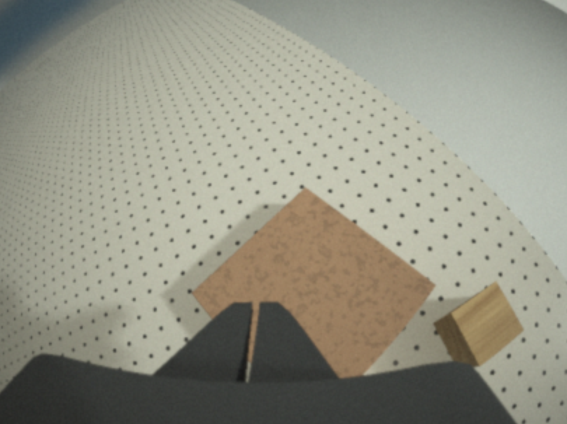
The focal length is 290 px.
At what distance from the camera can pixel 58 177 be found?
30.5 centimetres

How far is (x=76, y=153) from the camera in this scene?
32.0 centimetres

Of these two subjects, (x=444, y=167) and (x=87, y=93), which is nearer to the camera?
(x=444, y=167)

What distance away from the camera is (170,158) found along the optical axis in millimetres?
273

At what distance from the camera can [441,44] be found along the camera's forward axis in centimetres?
157.5

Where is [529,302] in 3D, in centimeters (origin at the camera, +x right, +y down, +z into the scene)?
(17.0, 6.5, 14.7)

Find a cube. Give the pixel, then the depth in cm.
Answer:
(479,326), 12.3 cm

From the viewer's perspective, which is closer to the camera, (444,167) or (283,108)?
(444,167)

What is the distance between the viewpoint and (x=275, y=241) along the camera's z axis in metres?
0.182

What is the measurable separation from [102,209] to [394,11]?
2551 millimetres

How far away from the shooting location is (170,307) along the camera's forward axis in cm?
19.6

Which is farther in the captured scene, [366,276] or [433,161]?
[433,161]

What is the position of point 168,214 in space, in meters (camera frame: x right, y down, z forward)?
(-0.098, 0.003, 0.238)

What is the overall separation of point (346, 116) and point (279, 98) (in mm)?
75

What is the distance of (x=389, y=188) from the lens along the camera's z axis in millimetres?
213

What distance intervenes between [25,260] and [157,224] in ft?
0.645

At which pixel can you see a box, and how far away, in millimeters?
(322, 283), 164 millimeters

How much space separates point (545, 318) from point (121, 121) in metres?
0.479

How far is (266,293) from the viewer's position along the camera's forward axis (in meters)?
0.167
